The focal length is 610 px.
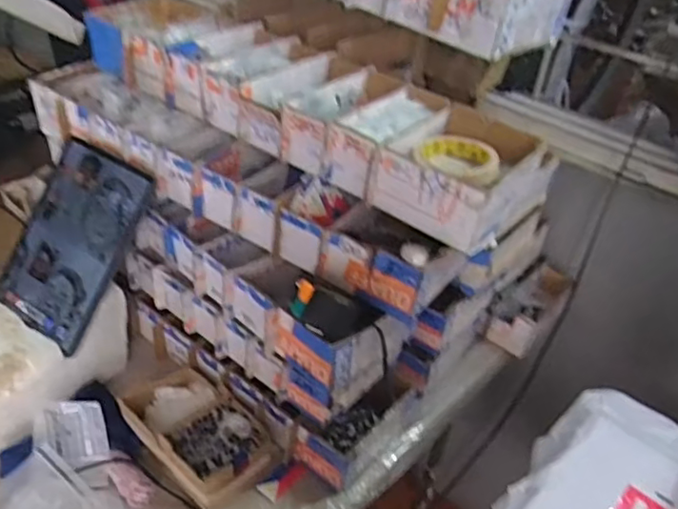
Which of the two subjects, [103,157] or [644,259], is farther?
[644,259]

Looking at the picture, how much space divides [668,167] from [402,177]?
50.9cm

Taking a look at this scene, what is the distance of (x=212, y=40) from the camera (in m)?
0.85

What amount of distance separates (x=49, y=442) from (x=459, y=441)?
90.3 cm

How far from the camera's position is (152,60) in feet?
2.71

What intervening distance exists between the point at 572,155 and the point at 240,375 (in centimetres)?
62.4

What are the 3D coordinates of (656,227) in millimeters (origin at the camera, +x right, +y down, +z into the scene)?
(502, -41, 952)

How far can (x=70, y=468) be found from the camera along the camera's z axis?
73.3 cm

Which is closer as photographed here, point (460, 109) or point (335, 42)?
point (460, 109)

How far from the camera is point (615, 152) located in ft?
3.03

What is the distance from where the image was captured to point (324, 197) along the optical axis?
71.6 centimetres

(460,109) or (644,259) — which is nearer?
(460,109)

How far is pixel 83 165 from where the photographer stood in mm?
821

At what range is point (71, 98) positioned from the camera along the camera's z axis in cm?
86.2

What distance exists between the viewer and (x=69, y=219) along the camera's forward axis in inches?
31.91

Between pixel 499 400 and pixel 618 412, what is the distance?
529 millimetres

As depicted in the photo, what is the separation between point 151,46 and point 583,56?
3.300ft

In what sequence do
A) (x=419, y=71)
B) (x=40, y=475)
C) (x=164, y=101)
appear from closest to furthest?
(x=40, y=475)
(x=164, y=101)
(x=419, y=71)

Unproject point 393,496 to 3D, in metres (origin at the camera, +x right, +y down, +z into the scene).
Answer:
(0.143, 0.628, 1.527)

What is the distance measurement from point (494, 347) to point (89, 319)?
0.62 metres

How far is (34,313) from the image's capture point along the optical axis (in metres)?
0.80

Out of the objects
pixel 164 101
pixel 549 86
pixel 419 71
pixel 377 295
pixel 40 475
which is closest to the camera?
pixel 377 295

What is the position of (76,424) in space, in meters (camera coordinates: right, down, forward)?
(-0.320, 0.208, 0.732)
